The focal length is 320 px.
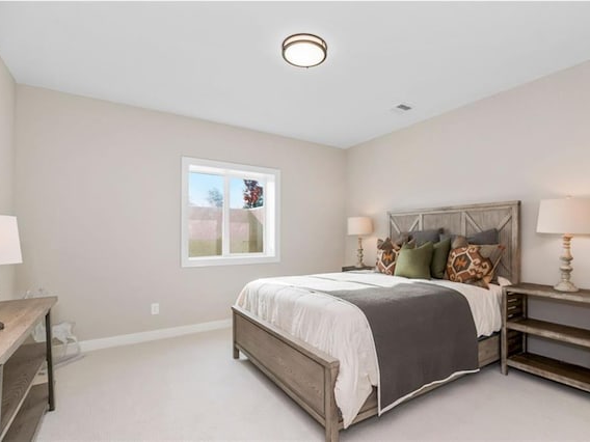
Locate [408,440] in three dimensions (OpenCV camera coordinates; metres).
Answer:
(0.66, 1.28, 1.82)

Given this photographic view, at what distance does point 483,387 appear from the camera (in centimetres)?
242

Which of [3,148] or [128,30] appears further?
[3,148]

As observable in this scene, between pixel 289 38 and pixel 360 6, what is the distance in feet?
1.87

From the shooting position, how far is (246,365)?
2.95 m

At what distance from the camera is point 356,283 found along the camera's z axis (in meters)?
2.87

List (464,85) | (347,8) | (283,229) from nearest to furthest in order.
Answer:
1. (347,8)
2. (464,85)
3. (283,229)

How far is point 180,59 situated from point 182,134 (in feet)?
4.54

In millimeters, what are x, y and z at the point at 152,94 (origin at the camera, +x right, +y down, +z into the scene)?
(-1469, -1305, 3349)

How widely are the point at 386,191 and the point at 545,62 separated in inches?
89.2

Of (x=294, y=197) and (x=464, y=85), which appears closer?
(x=464, y=85)

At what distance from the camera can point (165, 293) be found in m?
3.81

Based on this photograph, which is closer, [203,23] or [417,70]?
[203,23]

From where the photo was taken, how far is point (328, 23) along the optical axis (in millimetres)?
2148

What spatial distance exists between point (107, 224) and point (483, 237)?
3.94 metres

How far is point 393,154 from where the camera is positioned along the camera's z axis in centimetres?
440

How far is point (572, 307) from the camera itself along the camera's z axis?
2570 millimetres

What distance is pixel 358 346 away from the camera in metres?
1.86

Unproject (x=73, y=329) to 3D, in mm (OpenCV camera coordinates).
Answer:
(-2248, 1103, 3333)

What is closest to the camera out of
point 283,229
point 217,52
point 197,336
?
point 217,52

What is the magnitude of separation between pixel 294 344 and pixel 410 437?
0.86m

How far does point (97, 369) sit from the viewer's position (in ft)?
9.56

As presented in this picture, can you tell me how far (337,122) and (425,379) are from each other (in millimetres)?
3105
